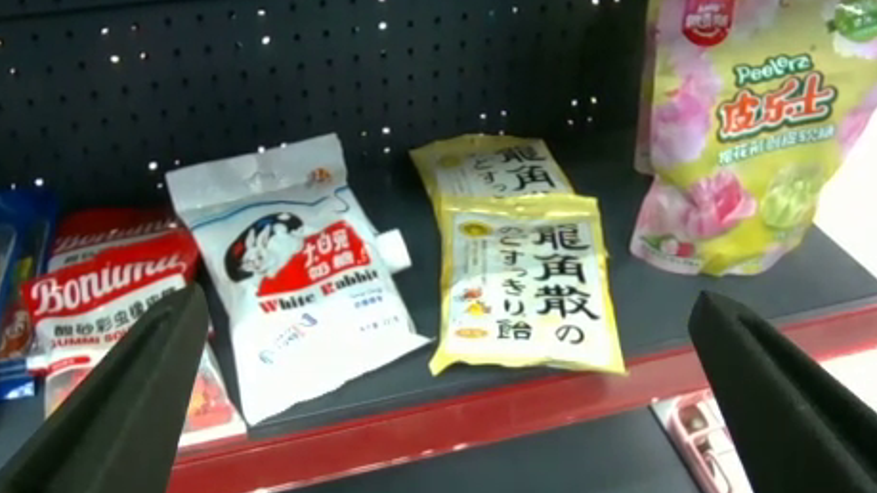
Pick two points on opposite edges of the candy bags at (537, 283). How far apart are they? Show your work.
Real size ≈ 12.3 cm
Edges: (441, 285), (607, 283)
Size in pixels = √((607 - 441)² + (285 - 283)²) = 166 px
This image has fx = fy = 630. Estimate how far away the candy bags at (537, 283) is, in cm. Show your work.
Distance from the camera = focal length · real size / size in pixels = 630 · 12.3 / 166 = 46.7 cm
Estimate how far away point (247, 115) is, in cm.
55.0
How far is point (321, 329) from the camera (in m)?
0.430
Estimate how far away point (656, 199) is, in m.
0.484
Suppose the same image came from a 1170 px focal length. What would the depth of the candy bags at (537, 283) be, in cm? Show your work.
Distance from the camera = focal length · real size / size in pixels = 1170 · 12.3 / 166 = 86.7 cm
